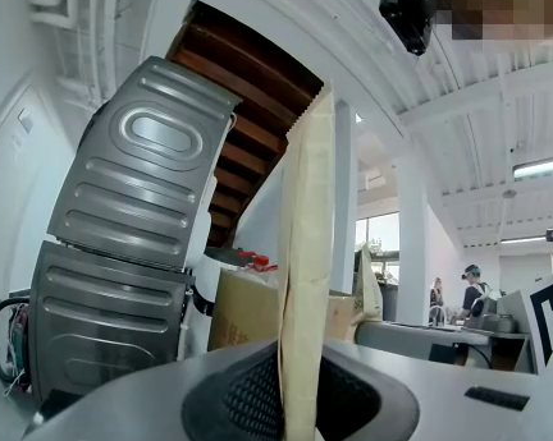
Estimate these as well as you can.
The spot at (x=169, y=200) lies at roughly 2.1 feet from the camera.
The spot at (x=392, y=255) appears at a camera distance of 10.7 feet.
The 3D distance between the spot at (x=389, y=136) and the spot at (x=392, y=255) comes to 8.0 feet.
The scene depth at the spot at (x=389, y=136) is 5.5 feet.
The z-distance from the camera to the spot at (x=341, y=215) is 3.9 feet.
The depth of the spot at (x=355, y=210) is 4.0 feet.
